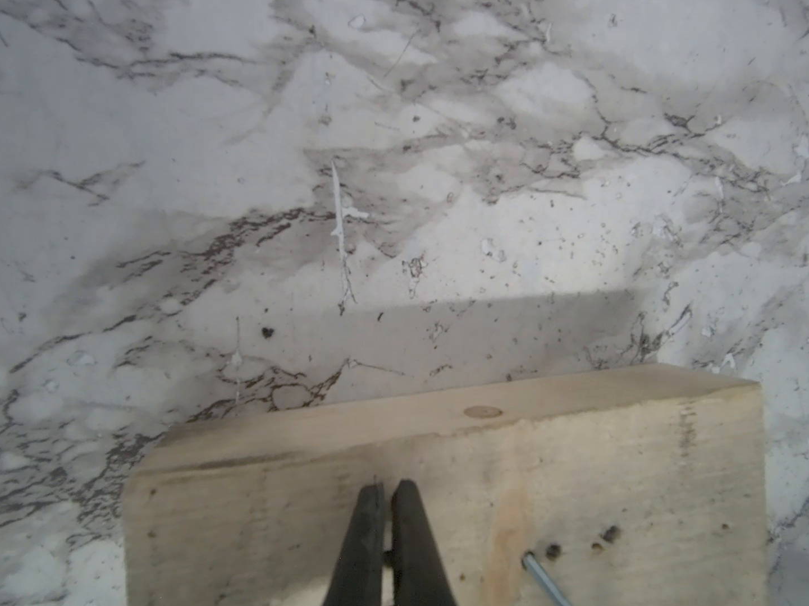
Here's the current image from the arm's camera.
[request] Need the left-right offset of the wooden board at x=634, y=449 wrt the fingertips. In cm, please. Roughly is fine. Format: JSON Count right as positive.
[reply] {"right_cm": 7}
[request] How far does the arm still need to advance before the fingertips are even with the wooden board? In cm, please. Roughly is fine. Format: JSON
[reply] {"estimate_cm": 1}
